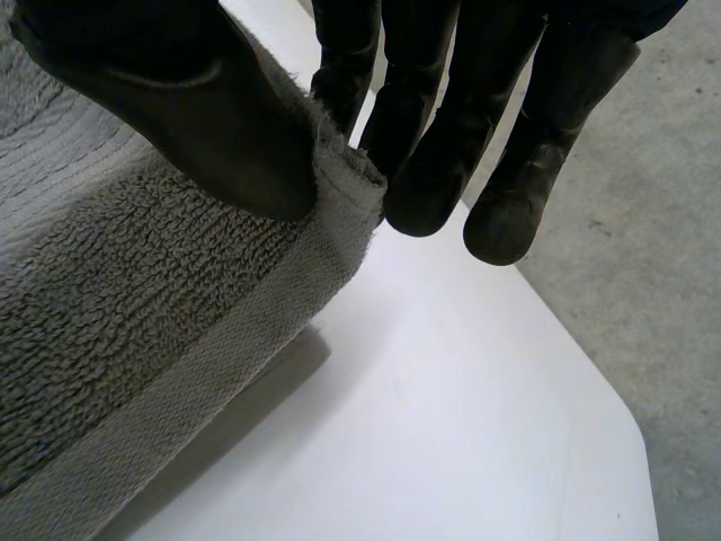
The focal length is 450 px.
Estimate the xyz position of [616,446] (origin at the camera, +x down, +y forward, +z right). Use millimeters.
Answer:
(189, 461, 273)

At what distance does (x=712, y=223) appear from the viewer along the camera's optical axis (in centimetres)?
47.5

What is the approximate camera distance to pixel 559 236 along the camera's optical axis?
55.1 cm

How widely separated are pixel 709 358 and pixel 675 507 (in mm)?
207

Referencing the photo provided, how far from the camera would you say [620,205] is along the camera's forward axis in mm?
512

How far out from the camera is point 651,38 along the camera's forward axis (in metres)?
0.460

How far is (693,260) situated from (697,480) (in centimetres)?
27.6

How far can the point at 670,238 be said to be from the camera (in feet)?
1.628

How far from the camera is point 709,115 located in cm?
45.3

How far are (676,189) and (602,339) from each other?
19.6cm

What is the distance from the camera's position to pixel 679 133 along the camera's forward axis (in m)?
0.469

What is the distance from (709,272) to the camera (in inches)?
19.16

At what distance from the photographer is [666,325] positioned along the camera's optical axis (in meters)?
0.519

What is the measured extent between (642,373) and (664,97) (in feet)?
1.061

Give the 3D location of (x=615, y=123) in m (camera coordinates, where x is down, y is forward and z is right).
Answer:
(-0.161, 0.493, 0.290)

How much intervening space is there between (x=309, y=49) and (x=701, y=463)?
0.699 m

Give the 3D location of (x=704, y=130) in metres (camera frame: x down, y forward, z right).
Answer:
(-0.143, 0.458, 0.363)

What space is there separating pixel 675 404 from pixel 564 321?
157 millimetres
